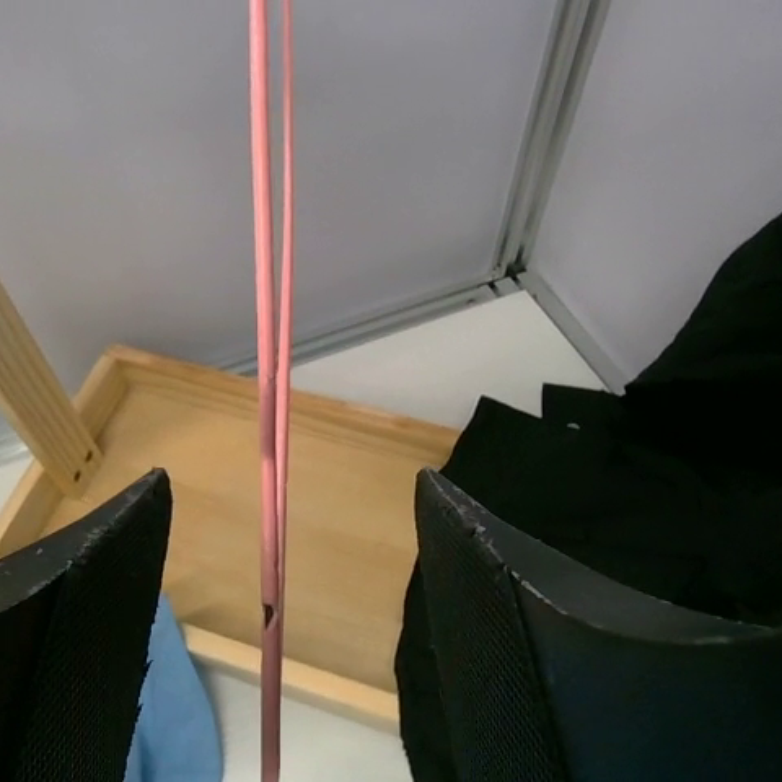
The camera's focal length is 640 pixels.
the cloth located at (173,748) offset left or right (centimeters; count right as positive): -9
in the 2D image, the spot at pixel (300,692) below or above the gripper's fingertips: below
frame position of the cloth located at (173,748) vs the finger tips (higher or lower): lower
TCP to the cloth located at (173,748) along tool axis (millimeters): 18
